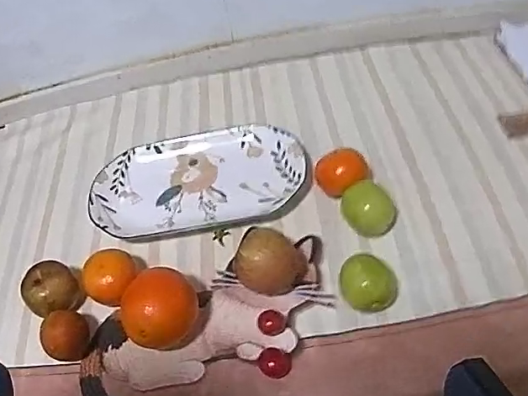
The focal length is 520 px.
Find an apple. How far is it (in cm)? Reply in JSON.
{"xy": [368, 208], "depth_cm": 54.6}
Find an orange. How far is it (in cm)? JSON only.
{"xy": [158, 308], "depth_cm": 49.2}
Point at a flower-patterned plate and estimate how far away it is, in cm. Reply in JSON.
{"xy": [229, 175], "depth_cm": 66.1}
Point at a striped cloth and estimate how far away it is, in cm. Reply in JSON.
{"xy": [499, 220], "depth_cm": 54.3}
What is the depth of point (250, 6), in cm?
75.2
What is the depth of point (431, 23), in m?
0.766
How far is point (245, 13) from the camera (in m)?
0.761
